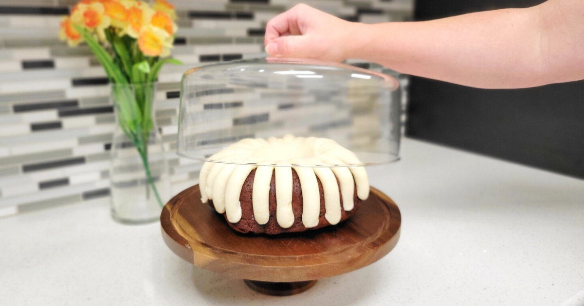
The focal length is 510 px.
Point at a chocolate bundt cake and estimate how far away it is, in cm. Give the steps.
Position in the image: (283, 183)
Edges: (199, 184), (368, 183)
Size in the image = √((368 - 199)² + (184 - 183)²) = 169 px
Actual size ≈ 20.6 cm
Depth = focal length × actual size / size in the image = 510 × 20.6 / 169 = 62.2 cm
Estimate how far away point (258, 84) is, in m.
0.671
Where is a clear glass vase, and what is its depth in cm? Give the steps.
Position in the image: (136, 157)
Edges: (134, 84), (139, 223)
Size in the image = √((139 - 134)² + (223 - 84)²) = 139 px
Actual size ≈ 23.2 cm
Depth = focal length × actual size / size in the image = 510 × 23.2 / 139 = 85.1 cm
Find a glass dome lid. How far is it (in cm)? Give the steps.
Position in the image: (289, 113)
Edges: (181, 110), (398, 117)
Size in the image = √((398 - 181)² + (117 - 110)²) = 217 px
Actual size ≈ 28.8 cm
Depth = focal length × actual size / size in the image = 510 × 28.8 / 217 = 67.7 cm
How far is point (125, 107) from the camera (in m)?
0.807
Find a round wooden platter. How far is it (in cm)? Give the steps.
Position in the image: (281, 249)
Edges: (165, 241), (394, 244)
Size in the image = √((394 - 165)² + (244 - 241)²) = 229 px
Actual size ≈ 26.9 cm
Depth = focal length × actual size / size in the image = 510 × 26.9 / 229 = 59.9 cm
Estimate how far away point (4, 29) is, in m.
0.809
